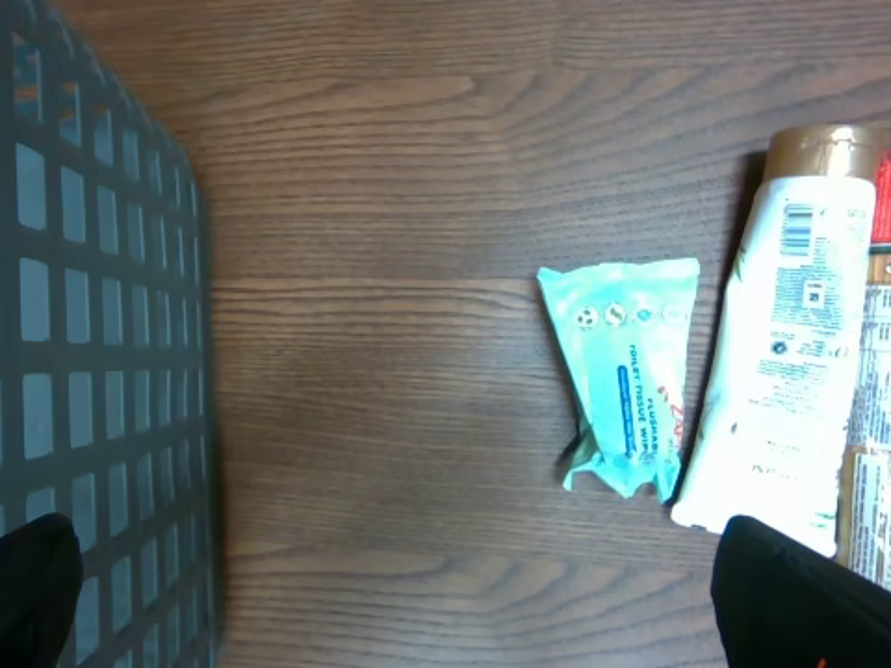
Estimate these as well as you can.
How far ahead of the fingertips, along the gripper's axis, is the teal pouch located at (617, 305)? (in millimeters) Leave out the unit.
224
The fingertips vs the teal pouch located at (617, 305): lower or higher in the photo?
lower
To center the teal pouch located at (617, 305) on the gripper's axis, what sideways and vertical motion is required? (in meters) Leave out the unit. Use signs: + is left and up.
[-0.123, -0.054]
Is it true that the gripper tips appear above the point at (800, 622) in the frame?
yes
